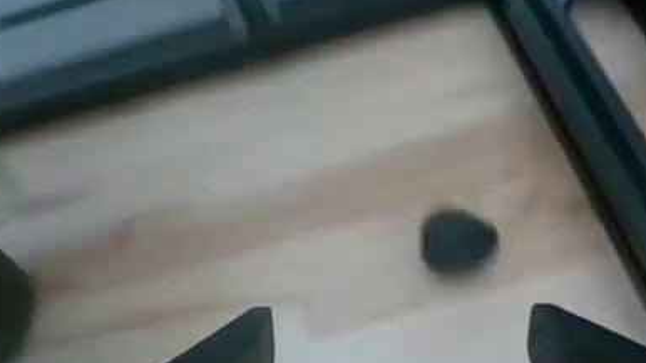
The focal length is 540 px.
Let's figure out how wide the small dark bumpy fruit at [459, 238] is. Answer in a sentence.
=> Side to side, the width of the small dark bumpy fruit at [459, 238] is about 2.6 cm.
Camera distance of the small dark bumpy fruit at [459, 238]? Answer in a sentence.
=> The z-distance from the camera to the small dark bumpy fruit at [459, 238] is 19.1 cm.
